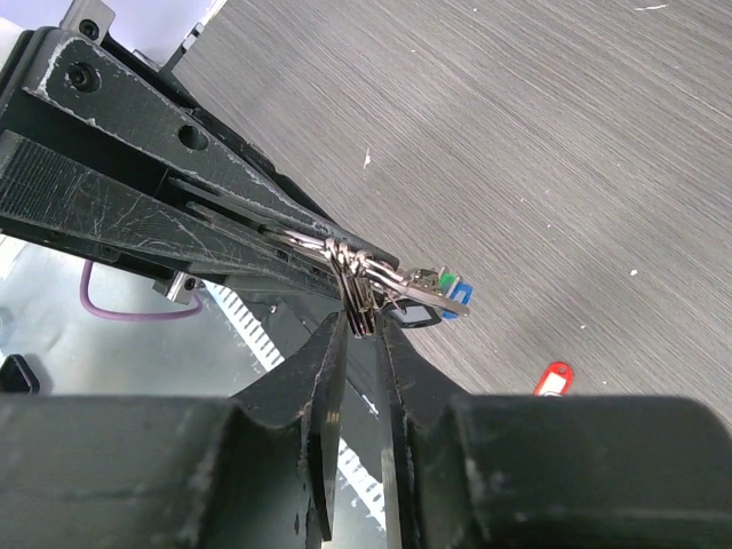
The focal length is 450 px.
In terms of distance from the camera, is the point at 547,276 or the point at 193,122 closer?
the point at 193,122

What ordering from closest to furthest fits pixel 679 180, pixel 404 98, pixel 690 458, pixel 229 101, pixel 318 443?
pixel 690 458, pixel 318 443, pixel 679 180, pixel 404 98, pixel 229 101

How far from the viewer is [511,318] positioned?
40.8 centimetres

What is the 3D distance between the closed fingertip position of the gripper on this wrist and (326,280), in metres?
0.027

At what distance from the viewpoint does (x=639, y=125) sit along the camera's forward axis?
388mm

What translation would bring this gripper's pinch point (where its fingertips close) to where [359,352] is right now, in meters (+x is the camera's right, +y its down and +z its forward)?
(-0.005, 0.062, 0.306)

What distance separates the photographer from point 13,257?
68.0 cm

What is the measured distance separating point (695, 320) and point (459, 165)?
0.243 meters

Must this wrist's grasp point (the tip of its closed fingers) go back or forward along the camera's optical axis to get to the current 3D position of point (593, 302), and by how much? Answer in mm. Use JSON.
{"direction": "forward", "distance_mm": 236}

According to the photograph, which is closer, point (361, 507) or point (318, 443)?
point (318, 443)

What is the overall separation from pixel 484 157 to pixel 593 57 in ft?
0.428

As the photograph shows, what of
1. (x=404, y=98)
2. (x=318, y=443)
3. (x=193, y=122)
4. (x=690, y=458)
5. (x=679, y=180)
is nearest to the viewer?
(x=690, y=458)

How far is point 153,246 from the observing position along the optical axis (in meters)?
0.136

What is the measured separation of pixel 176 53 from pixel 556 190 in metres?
0.543

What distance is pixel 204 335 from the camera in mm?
528

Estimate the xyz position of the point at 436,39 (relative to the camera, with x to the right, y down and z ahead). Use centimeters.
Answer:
(7.2, -24.7, 46.9)

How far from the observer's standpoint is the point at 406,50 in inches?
18.89

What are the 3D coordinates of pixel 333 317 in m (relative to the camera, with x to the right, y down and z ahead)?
(-0.011, 0.014, 0.141)

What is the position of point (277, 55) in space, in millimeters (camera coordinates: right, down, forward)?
(-110, -267, 543)

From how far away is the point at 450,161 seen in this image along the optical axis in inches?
17.60

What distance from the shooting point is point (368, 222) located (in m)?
0.472

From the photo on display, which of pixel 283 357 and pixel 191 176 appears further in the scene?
pixel 283 357

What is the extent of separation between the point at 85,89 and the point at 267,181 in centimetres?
5.6

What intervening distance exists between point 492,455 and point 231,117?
59.2 centimetres

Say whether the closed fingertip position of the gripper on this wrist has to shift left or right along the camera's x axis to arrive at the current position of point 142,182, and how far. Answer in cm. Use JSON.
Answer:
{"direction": "left", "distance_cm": 6.9}

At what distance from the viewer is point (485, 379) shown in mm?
411

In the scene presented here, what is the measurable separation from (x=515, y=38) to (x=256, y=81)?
0.997 feet
